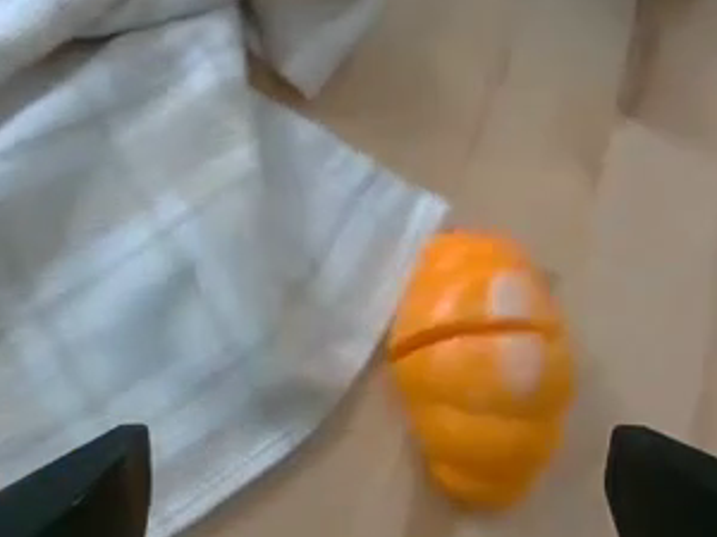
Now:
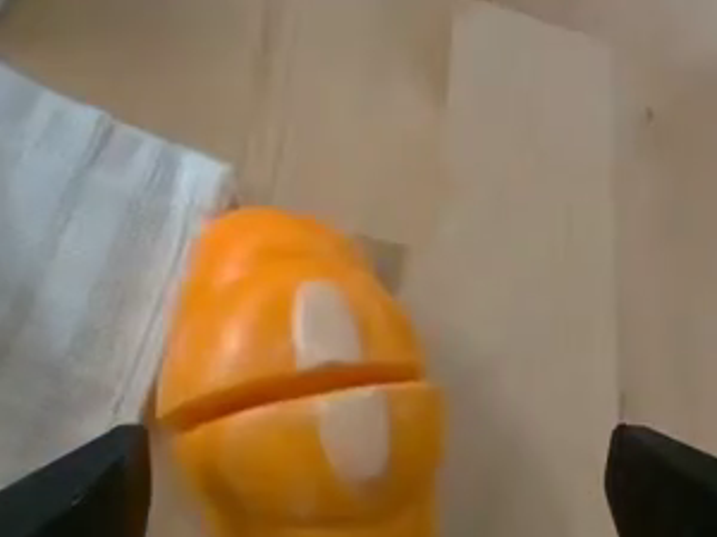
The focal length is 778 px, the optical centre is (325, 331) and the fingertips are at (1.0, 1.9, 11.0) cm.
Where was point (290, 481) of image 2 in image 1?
[473, 384]
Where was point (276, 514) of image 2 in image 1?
[460, 405]
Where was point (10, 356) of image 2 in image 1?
[305, 297]
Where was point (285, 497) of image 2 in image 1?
[467, 395]
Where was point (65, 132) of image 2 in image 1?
[350, 170]
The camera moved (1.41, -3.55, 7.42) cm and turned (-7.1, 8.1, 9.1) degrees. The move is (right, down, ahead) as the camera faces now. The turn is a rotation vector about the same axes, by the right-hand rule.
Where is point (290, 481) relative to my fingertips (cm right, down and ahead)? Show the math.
In image 1: (473, 384)
Lens distortion: small
Without the rotation = (473, 384) rotated by (7.1, -8.1, -9.1) degrees = (360, 273)
Disparity in y = 273 - 481 = -208 px
Pixels from centre = 273 - 331 = -58 px
Depth = (focal length * move down - pixels from centre * move ahead) / disparity = (778 * (-3.55) - (-58) * 7.42) / (-208) = (-2761.9 - (-430.36)) / (-208) = -2331.54 / (-208) = 11.2 cm
Right of the camera = (x - centre x) * depth / focal length = (290 - 325) * 11.2 / 778 = -0.5 cm
Down from the camera = (y - centre y) * depth / focal length = (481 - 331) * 11.2 / 778 = 2.2 cm
From the fingertips = (right, down, depth) - fingertips = (-0.5, 2.2, 11.2) - (1.0, 1.9, 11.0) = (-1.5, 0.3, 0.2) cm
Between the fingers? yes
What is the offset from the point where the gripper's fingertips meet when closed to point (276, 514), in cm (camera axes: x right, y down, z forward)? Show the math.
In image 1: (460, 405)
Lens distortion: small
Without the rotation = (460, 405) rotated by (7.1, -8.1, -9.1) degrees = (351, 295)
Disparity in y = 295 - 514 = -219 px
Pixels from centre = 295 - 331 = -36 px
Depth = (focal length * move down - pixels from centre * move ahead) / disparity = (778 * (-3.55) - (-36) * 7.42) / (-219) = (-2761.9 - (-267.12)) / (-219) = -2494.78 / (-219) = 11.4 cm
Right of the camera = (x - centre x) * depth / focal length = (276 - 325) * 11.4 / 778 = -0.7 cm
Down from the camera = (y - centre y) * depth / focal length = (514 - 331) * 11.4 / 778 = 2.7 cm
From the fingertips = (right, down, depth) - fingertips = (-0.7, 2.7, 11.4) - (1.0, 1.9, 11.0) = (-1.7, 0.8, 0.4) cm
Between the fingers? yes
